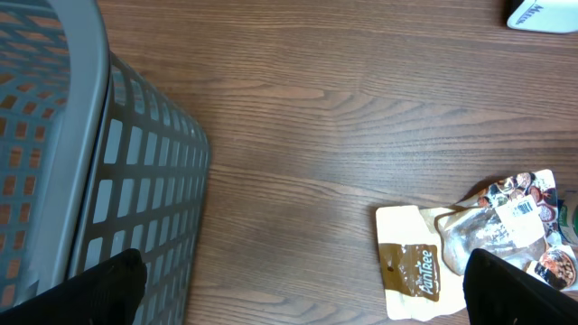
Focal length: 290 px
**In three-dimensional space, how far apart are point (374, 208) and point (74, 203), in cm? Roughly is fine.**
around 33 cm

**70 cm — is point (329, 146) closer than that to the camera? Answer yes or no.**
yes

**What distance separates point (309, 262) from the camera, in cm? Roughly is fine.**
around 39 cm

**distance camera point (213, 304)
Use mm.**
around 406 mm

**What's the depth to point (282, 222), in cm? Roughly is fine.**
around 40 cm

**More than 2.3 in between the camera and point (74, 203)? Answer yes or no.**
yes

